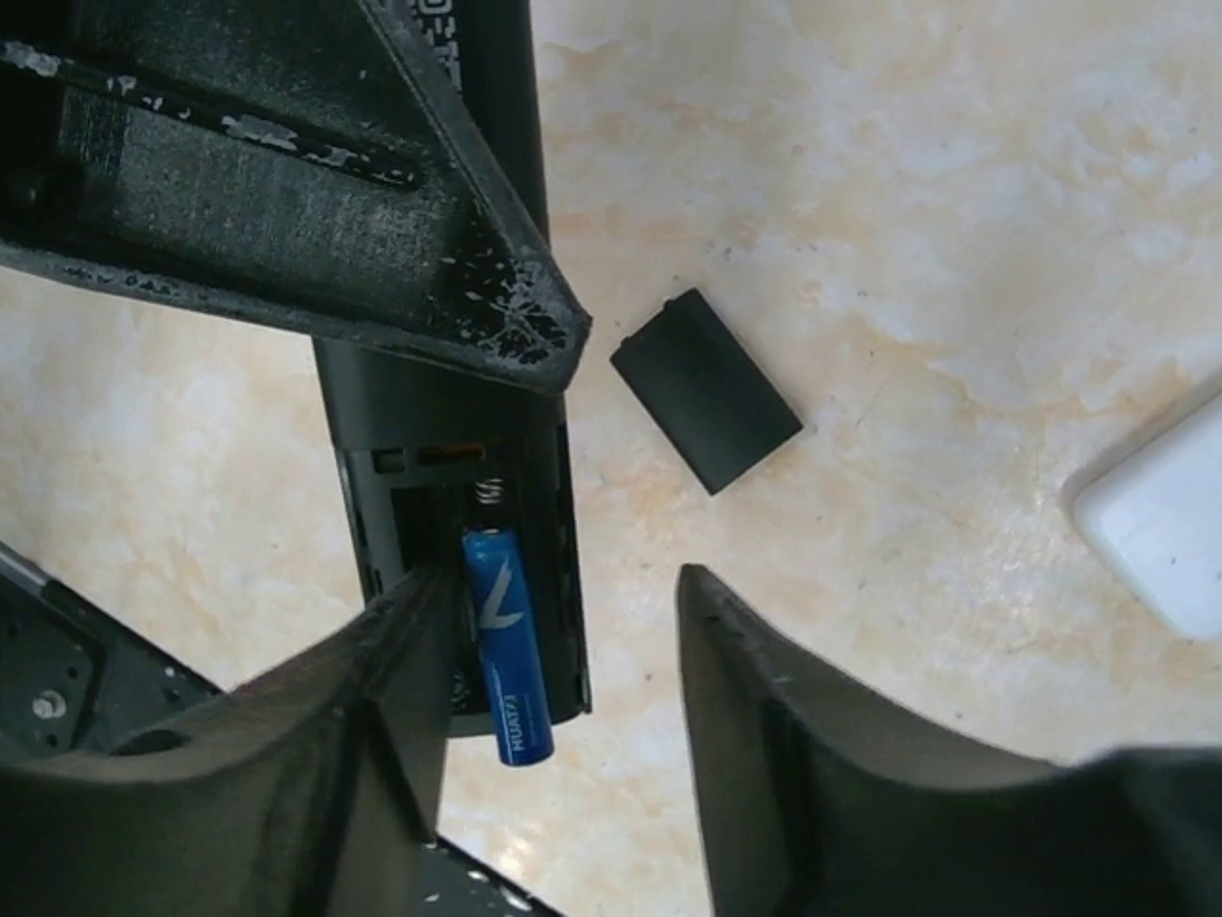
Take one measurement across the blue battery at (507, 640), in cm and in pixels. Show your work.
Actual span ≈ 4.3 cm
Edges: (489, 532), (528, 764)
Span in the image = √((528 − 489)² + (764 − 532)²) = 235 px
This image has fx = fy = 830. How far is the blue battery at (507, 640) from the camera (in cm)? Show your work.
Depth = focal length × actual span ÷ span in the image = 830 × 4.3 ÷ 235 = 15.2 cm
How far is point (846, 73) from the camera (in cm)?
26.3
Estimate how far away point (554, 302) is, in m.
0.12
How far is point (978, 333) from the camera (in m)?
0.26
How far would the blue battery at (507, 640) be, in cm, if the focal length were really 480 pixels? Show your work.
Depth = focal length × actual span ÷ span in the image = 480 × 4.3 ÷ 235 = 8.8 cm
